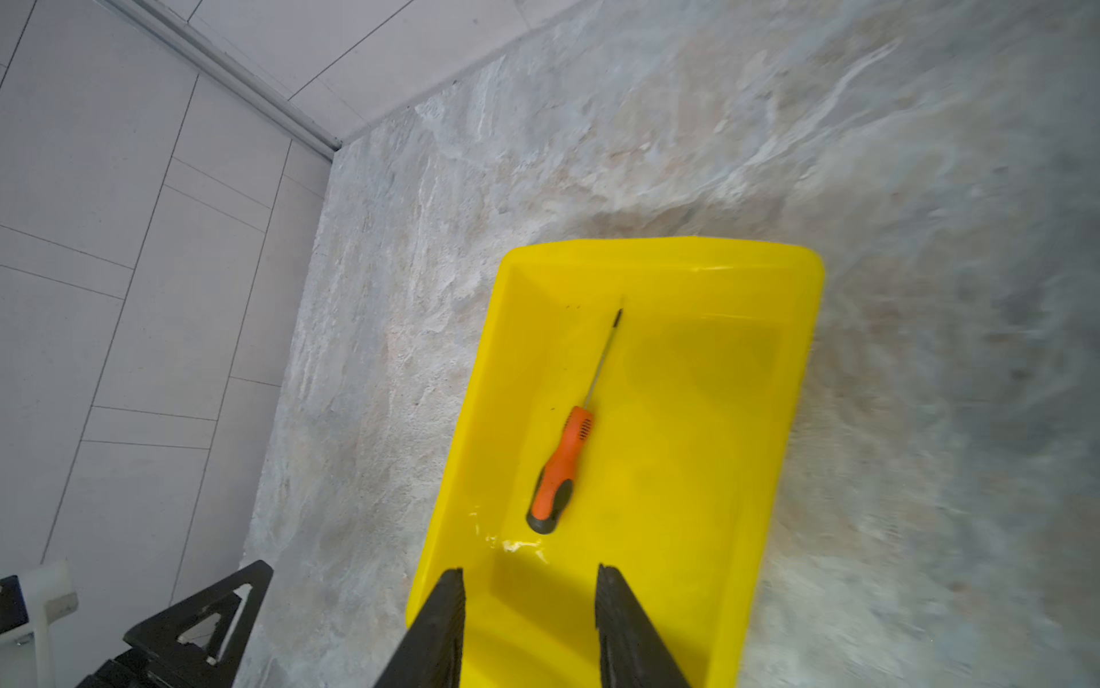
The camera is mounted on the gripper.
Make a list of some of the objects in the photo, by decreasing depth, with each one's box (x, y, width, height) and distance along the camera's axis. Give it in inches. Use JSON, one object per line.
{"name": "orange black screwdriver", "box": [527, 308, 95, 226], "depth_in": 10.1}
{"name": "yellow plastic tray", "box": [406, 237, 418, 451], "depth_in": 9.7}

